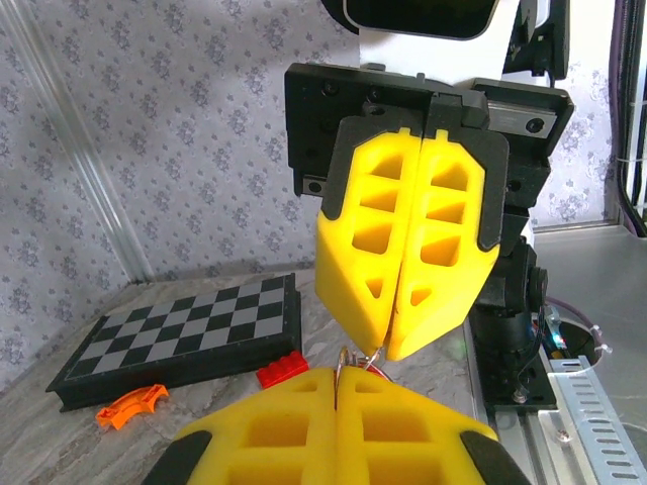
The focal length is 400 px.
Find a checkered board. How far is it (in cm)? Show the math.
Location: (233, 330)
Opposite edges: (61, 369), (299, 316)
Size in the image = √((299 − 61)² + (369 − 316)²) = 244 px
Physical size ≈ 36.1 cm
Depth = focal length × physical size / size in the image = 400 × 36.1 / 244 = 59.2 cm
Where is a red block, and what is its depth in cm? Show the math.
Location: (293, 364)
Opposite edges: (259, 381), (303, 359)
Size in the image = √((303 − 259)² + (381 − 359)²) = 49 px
Physical size ≈ 6.2 cm
Depth = focal length × physical size / size in the image = 400 × 6.2 / 49 = 50.6 cm
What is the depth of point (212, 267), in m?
0.94
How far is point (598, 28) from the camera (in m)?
0.58
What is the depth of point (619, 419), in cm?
37.7
